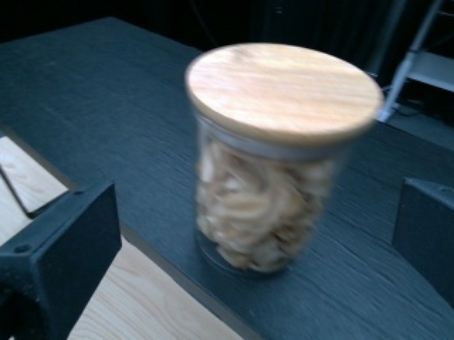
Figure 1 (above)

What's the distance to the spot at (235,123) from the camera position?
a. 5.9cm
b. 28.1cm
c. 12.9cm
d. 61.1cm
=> c
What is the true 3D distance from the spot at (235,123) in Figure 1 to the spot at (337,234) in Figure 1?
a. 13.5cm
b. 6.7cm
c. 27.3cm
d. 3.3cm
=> a
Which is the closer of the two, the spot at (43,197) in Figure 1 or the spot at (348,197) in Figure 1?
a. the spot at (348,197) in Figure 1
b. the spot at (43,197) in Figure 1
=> a
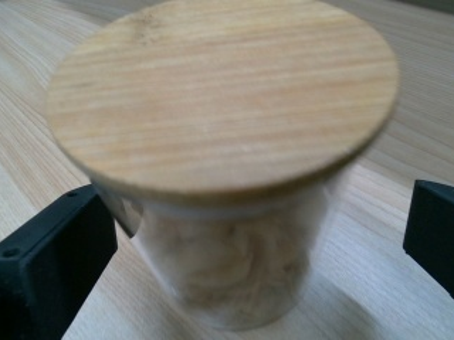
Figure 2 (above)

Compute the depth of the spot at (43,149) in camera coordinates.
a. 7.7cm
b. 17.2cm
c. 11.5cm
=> b
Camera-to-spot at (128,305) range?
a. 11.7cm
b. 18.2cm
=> a
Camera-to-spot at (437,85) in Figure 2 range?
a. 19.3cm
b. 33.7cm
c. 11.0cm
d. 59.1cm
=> a
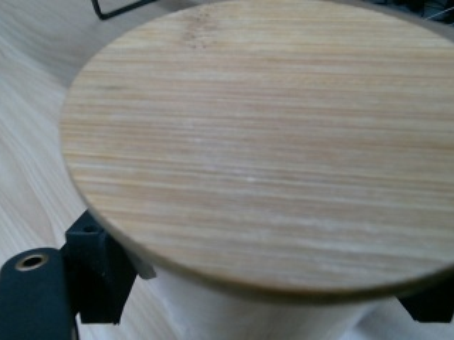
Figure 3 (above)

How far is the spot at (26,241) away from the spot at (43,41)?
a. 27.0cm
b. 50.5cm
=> a
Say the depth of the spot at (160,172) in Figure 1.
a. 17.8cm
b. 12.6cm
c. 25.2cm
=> c
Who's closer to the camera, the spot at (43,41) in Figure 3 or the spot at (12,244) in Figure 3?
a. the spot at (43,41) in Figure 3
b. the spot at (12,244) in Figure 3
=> b
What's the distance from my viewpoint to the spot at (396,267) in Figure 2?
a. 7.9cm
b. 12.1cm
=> b
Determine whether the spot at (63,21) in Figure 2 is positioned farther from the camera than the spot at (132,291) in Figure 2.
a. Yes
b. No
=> a
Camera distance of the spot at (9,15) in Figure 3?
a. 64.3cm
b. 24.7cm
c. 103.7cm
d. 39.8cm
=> d
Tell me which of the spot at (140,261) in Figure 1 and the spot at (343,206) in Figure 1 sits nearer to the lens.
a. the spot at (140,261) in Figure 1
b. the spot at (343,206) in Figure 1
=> b
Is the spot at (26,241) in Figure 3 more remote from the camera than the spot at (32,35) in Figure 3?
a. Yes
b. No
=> b
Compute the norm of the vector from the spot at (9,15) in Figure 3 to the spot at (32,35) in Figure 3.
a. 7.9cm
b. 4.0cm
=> a
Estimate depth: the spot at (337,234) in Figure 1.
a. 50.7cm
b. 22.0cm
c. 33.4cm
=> b
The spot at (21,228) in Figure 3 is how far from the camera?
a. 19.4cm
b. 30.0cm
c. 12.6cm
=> a
